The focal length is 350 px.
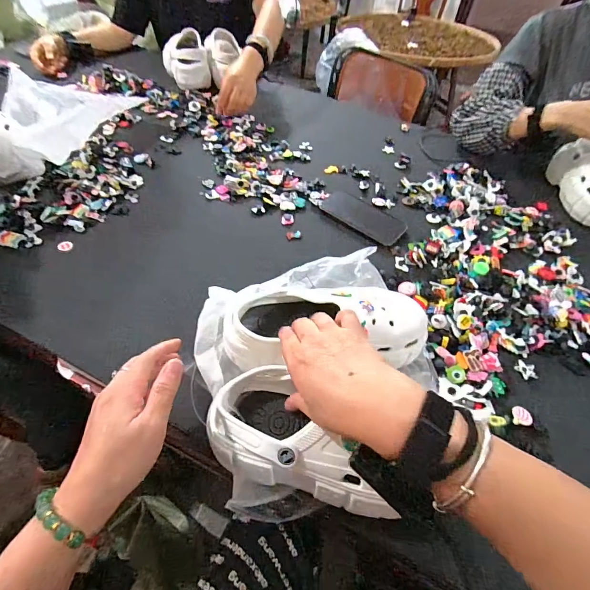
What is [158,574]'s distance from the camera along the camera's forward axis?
743mm

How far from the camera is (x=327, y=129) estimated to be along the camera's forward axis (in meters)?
0.910

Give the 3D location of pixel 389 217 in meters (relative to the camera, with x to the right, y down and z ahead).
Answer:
(0.183, -0.150, 0.672)

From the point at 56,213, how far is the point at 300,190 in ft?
1.437

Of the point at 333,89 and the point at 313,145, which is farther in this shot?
the point at 333,89

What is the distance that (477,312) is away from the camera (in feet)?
1.670

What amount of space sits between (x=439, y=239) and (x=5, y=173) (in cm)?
76.3

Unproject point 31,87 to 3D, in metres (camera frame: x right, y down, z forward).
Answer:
(-0.573, -0.451, 0.758)

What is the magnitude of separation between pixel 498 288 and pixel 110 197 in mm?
687

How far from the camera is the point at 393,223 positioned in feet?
2.147

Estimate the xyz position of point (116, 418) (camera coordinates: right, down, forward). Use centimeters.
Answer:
(-13.8, 9.6, 27.0)

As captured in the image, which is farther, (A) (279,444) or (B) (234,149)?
(B) (234,149)

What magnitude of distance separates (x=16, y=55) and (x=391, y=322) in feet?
4.506

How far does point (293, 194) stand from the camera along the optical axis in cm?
68.7

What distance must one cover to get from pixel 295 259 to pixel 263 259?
0.181 feet

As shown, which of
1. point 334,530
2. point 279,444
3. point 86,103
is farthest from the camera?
point 86,103

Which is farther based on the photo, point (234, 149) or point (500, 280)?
point (234, 149)

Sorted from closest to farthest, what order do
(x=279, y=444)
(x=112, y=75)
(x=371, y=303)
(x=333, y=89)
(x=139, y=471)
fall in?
(x=139, y=471)
(x=279, y=444)
(x=371, y=303)
(x=112, y=75)
(x=333, y=89)

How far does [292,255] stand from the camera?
60.6 centimetres

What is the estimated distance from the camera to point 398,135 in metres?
0.916

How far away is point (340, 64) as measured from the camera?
1.421 m

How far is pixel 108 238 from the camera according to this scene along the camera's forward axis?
1.931 ft

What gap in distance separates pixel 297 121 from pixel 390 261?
0.534 m
